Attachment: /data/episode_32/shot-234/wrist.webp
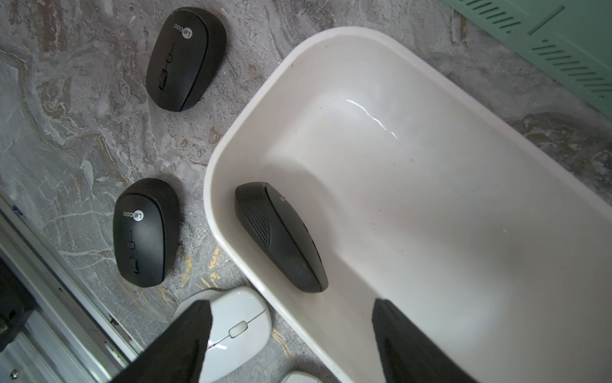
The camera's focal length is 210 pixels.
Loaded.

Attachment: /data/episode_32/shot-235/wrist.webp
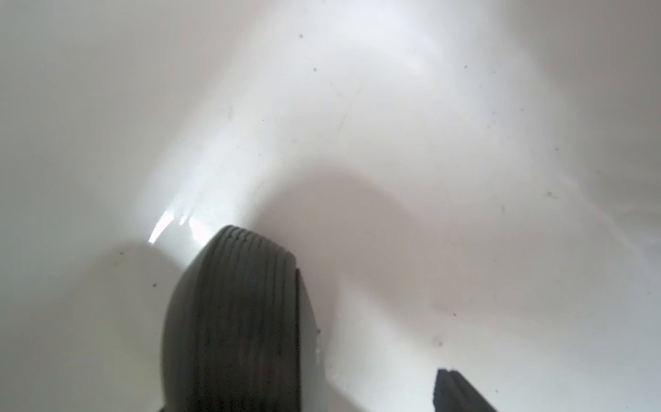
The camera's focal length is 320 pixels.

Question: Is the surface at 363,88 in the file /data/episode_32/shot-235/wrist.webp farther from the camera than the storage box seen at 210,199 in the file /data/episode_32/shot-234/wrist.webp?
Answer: no

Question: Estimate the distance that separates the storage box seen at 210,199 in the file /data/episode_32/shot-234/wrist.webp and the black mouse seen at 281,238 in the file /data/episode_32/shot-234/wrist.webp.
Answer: ~55 millimeters

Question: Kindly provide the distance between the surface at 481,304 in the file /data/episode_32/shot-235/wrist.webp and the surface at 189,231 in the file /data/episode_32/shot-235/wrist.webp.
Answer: ~109 millimeters

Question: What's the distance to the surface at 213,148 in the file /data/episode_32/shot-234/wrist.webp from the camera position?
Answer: ~221 millimeters

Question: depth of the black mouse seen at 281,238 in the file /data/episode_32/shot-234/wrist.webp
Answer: ~144 millimeters

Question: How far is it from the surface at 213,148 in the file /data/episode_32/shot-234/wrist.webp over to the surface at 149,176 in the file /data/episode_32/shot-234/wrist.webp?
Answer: ~77 millimeters

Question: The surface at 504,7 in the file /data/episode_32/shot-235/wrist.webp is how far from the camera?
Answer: ~92 millimeters

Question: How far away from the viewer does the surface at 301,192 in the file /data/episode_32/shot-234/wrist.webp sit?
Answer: ~203 millimeters

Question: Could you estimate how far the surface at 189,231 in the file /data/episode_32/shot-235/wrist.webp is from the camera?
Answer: ~114 millimeters

